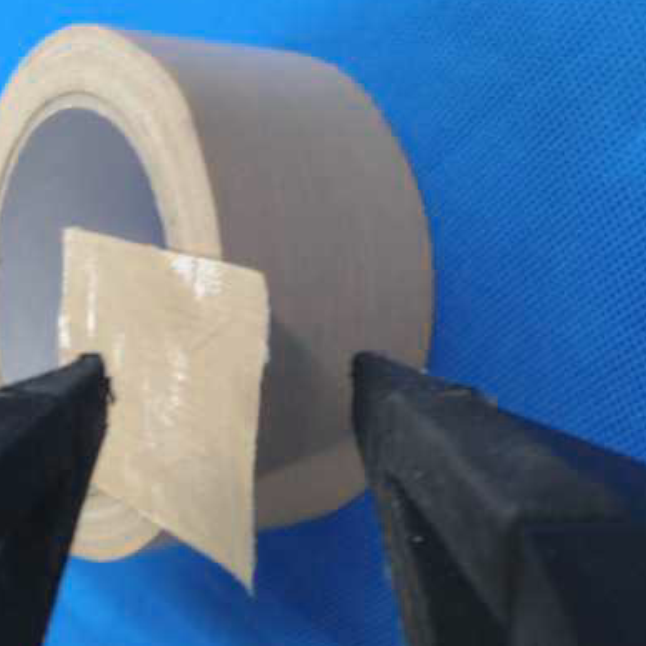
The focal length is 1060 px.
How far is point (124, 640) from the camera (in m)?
0.273
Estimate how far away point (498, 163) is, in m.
0.167
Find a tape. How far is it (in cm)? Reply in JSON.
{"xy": [173, 390], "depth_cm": 16.3}
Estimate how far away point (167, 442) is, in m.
0.165
